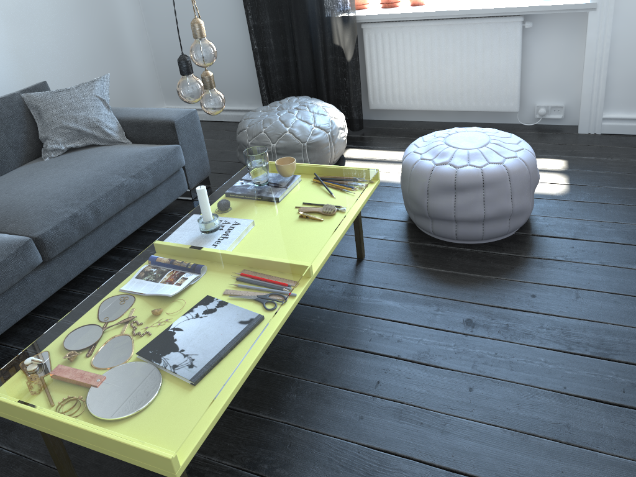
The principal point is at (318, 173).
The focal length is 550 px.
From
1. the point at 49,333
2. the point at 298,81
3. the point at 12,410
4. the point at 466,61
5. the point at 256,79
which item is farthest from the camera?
the point at 49,333

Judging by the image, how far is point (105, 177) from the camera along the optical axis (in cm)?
255

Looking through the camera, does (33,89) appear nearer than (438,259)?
No

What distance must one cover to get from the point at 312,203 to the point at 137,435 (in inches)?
214

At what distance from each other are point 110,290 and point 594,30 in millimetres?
11210

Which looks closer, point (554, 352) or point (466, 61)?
point (554, 352)

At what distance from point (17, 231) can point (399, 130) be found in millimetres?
2387

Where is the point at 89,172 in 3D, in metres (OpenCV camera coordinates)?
(-1.08, 0.00, 2.59)

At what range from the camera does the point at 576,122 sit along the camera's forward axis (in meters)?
3.42

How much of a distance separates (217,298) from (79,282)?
9.01 m

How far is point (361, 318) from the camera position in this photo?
6.64ft

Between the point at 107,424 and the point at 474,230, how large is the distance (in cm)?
992

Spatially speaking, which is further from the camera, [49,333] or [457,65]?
[49,333]

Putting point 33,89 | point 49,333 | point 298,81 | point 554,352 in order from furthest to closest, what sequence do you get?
1. point 49,333
2. point 298,81
3. point 33,89
4. point 554,352

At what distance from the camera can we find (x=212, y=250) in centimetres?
648

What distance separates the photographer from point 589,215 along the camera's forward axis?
2.47 metres

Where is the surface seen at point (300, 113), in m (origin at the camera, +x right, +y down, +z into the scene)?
(-0.10, -0.34, 3.14)

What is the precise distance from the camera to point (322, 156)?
3.12 m

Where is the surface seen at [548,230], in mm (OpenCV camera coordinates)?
(1010, 249, 2401)

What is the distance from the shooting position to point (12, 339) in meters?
2.15

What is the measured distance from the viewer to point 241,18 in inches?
154

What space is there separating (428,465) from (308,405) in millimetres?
399

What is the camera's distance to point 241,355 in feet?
34.5
